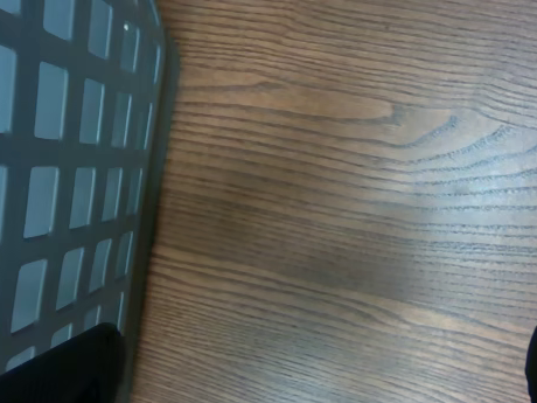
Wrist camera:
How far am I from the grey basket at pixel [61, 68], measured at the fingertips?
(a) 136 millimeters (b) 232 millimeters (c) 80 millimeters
(a)

